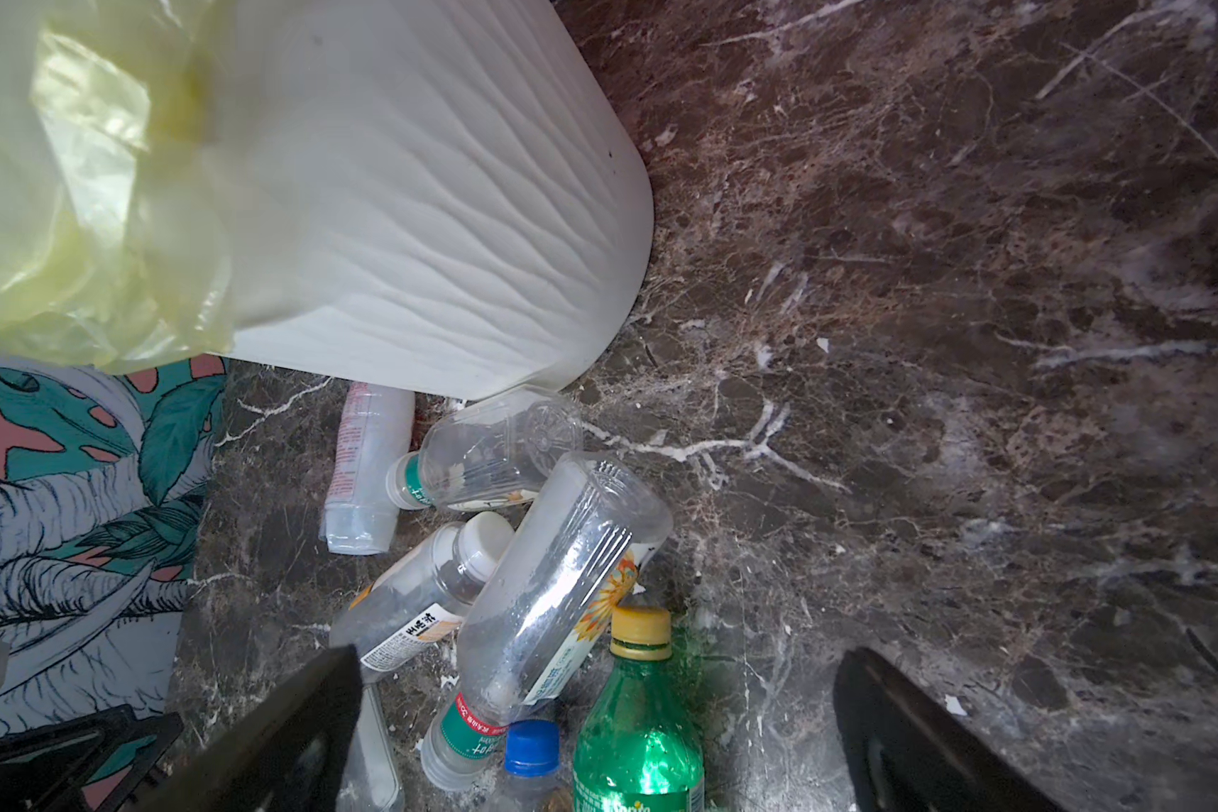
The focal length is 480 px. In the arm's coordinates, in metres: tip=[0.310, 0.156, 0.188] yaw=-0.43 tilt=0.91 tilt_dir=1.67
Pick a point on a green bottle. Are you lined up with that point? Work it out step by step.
Green bottle: at (636, 744)
Where the gripper would land if it went straight down: (788, 599)
Offset right in the image ≈ -0.061 m
Offset up in the image ≈ -0.058 m
Image right, in the arm's axes = (cos(yaw), sin(yaw)) = (cos(-0.43), sin(-0.43)) = (0.909, -0.417)
Image up, in the arm's axes = (-sin(yaw), cos(yaw)) = (0.417, 0.909)
Move = offset right × image right + offset up × image up = -0.061 × (0.909, -0.417) + (-0.058) × (0.417, 0.909) = (-0.080, -0.027) m
Target = tip + move = (0.310, 0.156) + (-0.080, -0.027) = (0.230, 0.129) m
Distance to move = √((-0.080)² + (-0.027)²) = 0.084 m
Lined up (within 0.02 m)? 0.084 ≥ 0.02, so no
